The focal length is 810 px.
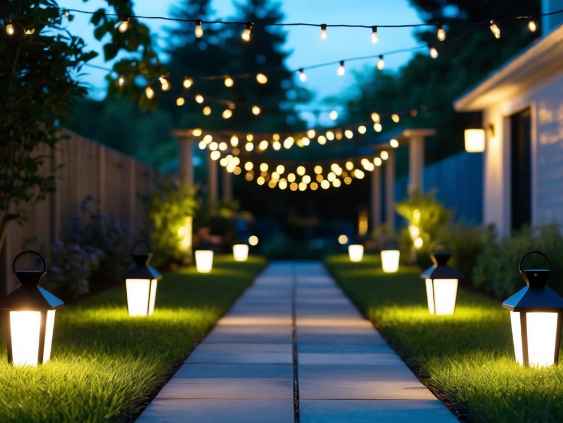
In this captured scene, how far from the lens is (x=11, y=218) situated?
26.1 ft

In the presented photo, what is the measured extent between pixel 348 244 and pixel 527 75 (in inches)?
695

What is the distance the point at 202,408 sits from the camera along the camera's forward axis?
4.59 m

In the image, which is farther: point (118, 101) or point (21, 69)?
point (118, 101)

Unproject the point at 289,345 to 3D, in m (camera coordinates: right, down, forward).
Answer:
(0.07, 1.18, 7.08)

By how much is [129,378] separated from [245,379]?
84 cm

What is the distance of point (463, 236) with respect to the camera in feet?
43.6

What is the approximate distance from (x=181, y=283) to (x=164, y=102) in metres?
29.0

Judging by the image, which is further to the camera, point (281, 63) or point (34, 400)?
point (281, 63)

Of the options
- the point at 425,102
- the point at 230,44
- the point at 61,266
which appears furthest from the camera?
the point at 230,44

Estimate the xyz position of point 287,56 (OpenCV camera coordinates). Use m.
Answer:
(0.31, -8.23, 42.87)

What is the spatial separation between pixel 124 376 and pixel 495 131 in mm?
10679

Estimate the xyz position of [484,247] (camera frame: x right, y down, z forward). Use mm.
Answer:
(2967, 529, 11718)

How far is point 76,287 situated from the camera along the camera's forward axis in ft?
32.9

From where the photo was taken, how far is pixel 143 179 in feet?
56.8

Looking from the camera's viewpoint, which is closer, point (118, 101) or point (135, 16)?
point (135, 16)

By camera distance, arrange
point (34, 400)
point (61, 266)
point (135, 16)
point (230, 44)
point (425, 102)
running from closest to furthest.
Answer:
point (34, 400) → point (135, 16) → point (61, 266) → point (425, 102) → point (230, 44)

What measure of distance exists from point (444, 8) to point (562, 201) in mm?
20239

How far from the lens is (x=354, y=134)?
3484 cm

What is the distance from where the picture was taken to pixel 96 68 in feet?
26.2

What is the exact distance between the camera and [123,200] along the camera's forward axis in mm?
15320

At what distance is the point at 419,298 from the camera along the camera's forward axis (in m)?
10.4

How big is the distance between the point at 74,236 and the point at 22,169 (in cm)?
313
